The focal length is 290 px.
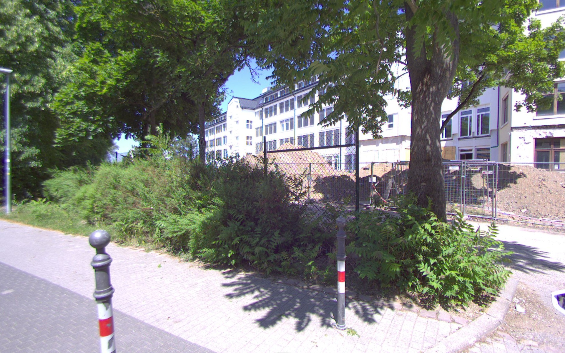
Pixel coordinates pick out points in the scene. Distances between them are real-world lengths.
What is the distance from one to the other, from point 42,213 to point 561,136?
3245 centimetres

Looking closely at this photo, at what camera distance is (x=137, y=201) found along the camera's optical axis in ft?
17.7

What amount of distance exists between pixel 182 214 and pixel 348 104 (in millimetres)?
3431

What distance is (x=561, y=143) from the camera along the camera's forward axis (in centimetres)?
2291

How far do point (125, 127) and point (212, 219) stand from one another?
9.62 metres

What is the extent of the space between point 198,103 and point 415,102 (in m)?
5.76

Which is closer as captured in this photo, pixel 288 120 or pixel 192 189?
pixel 192 189

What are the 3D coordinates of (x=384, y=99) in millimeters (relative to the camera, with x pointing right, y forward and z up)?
(1217, 3533, 926)

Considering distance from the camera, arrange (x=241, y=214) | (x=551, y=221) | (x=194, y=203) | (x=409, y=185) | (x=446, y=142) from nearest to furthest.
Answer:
1. (x=409, y=185)
2. (x=241, y=214)
3. (x=194, y=203)
4. (x=551, y=221)
5. (x=446, y=142)

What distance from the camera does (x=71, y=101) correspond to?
9.03m

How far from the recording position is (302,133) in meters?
56.9

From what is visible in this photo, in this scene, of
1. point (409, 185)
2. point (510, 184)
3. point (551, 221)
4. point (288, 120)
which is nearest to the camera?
point (409, 185)

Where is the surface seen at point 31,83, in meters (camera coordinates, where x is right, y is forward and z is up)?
(-9.10, 10.40, 3.28)

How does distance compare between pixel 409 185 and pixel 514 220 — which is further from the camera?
pixel 514 220

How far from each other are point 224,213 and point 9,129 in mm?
11471

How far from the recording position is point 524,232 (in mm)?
8035

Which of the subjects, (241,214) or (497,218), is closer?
(241,214)

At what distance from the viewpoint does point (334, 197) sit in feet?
50.3

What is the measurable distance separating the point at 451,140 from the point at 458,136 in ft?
2.94

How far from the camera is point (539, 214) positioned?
1142 centimetres

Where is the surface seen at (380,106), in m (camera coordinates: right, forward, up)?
(1.03, 3.14, 0.75)

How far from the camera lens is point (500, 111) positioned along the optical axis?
28267 millimetres

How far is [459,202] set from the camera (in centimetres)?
1159
